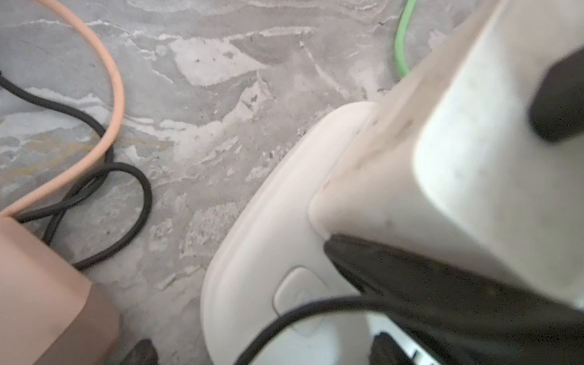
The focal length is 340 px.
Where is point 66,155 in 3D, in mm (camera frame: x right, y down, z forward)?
(-81, -9, 114)

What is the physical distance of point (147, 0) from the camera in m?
0.129

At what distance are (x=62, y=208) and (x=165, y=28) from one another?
0.074 metres

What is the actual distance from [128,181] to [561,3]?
0.409 feet

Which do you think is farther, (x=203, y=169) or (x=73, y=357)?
(x=203, y=169)

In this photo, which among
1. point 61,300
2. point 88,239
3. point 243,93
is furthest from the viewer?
point 243,93

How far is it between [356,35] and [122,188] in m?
0.117

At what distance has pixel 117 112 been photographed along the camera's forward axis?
117 millimetres

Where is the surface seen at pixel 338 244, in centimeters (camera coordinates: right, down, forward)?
(1.1, 1.4, 8.5)

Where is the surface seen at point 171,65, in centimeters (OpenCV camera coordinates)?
(-4.8, -4.3, 12.8)

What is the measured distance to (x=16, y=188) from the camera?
10.8cm

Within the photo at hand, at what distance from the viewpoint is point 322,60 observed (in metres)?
0.147

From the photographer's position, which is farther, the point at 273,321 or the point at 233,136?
the point at 233,136

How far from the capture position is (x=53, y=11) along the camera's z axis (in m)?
0.118

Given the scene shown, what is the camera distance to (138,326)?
11.4cm

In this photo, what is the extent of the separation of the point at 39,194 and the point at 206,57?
0.076 metres

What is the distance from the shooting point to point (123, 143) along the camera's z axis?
12.0 cm

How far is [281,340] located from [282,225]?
30 mm

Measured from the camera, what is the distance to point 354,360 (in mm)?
105

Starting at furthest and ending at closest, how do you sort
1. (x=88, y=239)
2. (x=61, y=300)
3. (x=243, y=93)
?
(x=243, y=93)
(x=88, y=239)
(x=61, y=300)

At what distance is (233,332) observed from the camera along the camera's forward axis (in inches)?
3.80

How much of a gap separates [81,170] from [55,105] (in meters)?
0.024
